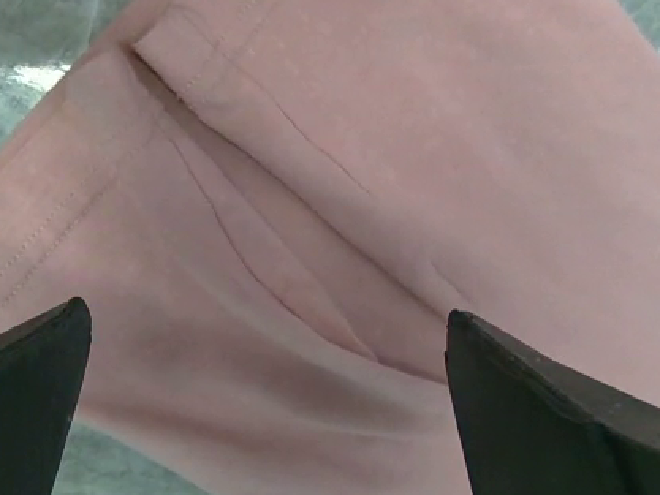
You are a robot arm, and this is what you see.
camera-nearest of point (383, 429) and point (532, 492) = Point (532, 492).
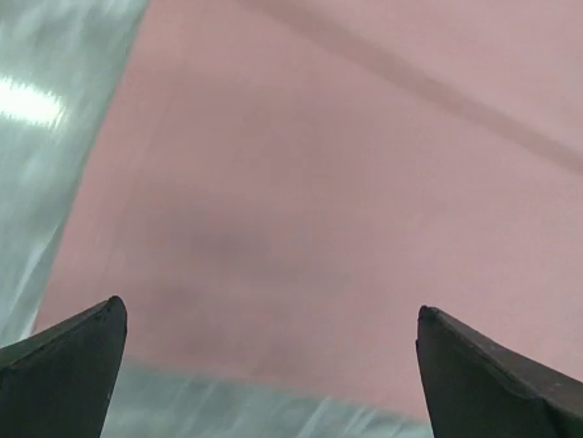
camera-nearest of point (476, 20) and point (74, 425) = Point (74, 425).
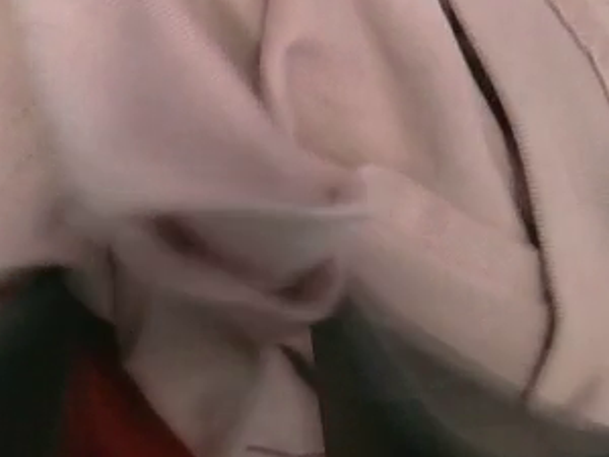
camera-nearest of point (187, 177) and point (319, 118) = Point (187, 177).
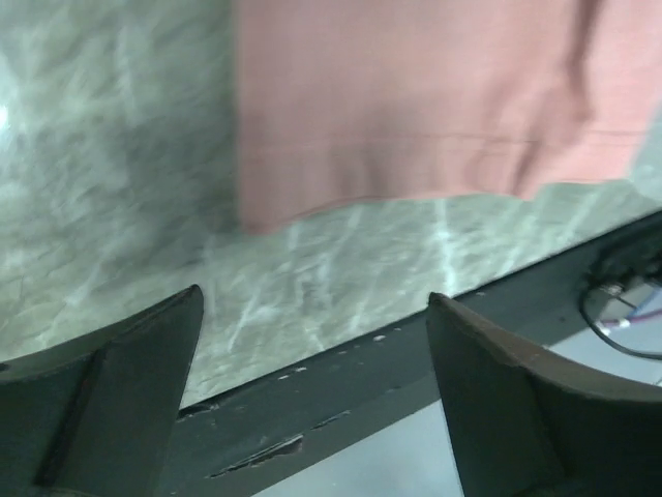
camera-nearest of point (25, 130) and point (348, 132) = Point (25, 130).
